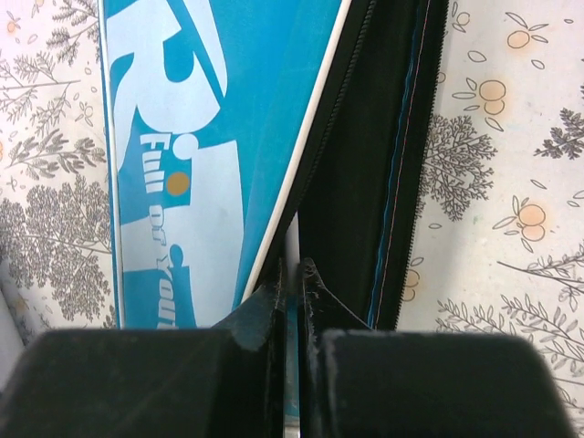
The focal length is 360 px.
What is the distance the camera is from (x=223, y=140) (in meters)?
0.157

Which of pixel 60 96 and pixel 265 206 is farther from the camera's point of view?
pixel 60 96

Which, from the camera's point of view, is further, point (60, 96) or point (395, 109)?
point (60, 96)

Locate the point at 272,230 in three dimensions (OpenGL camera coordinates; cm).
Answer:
(-0.9, -0.3, -14.2)

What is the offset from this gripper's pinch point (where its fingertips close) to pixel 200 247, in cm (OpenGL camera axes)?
(-4.1, 0.8, -1.2)

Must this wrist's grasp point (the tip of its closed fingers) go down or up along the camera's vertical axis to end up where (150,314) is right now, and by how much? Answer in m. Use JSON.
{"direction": "down", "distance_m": 0.026}

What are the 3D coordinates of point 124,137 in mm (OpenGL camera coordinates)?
(-88, 44, -183)

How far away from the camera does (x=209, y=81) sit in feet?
0.532

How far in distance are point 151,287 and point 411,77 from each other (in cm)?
16.4

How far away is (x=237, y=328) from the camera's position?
77mm

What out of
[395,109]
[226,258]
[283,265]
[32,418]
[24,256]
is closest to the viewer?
[32,418]

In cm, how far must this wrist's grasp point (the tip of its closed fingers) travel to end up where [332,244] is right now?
3.9

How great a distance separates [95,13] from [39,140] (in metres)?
0.105

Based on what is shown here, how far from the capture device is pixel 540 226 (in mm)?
157

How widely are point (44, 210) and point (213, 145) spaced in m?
0.196

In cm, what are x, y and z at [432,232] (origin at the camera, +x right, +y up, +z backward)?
(6.7, -0.5, -17.3)

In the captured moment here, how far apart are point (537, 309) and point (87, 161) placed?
0.951 feet

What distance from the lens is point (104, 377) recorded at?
0.031 m

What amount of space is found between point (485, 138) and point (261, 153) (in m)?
0.104

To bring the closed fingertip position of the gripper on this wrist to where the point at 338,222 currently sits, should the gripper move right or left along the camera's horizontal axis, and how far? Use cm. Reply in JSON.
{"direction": "right", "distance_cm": 2.4}

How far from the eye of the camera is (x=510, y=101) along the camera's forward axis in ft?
0.528

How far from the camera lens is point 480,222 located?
0.166 m

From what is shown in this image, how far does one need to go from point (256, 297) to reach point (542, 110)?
0.493ft

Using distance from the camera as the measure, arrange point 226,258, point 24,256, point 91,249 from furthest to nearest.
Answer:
point 24,256
point 91,249
point 226,258

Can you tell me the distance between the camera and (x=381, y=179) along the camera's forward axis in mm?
179

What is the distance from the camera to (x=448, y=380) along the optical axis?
0.100 feet

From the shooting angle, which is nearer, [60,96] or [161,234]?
[161,234]
